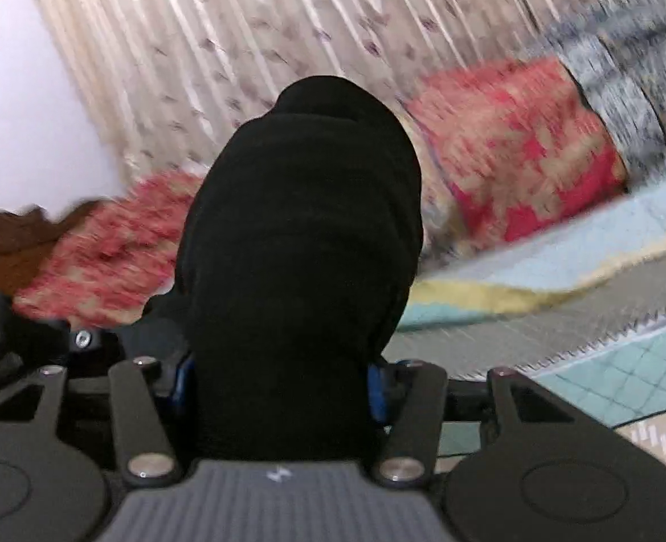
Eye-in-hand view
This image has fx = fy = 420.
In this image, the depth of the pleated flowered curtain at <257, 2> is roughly 1085 millimeters.
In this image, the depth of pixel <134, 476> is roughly 51 millimeters.
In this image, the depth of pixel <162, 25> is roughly 1190 millimeters.
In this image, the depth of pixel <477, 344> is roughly 414 millimeters.
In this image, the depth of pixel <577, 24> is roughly 572 millimeters.
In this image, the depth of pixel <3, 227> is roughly 964 millimeters.
